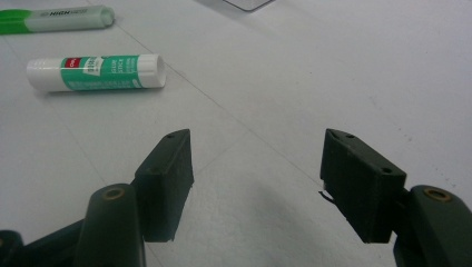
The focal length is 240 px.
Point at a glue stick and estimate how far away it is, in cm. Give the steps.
Position in the image: (86, 73)
Endpoints: (95, 57), (96, 89)
Apparent span = √((96 − 95)² + (89 − 57)²) = 32 px
Physical span ≈ 2.3 cm
Depth = focal length × physical span ÷ apparent span = 240 × 2.3 ÷ 32 = 17.2 cm
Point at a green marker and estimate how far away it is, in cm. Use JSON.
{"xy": [20, 20], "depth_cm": 23.5}
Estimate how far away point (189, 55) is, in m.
0.22
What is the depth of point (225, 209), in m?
0.14
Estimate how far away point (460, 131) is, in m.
0.17
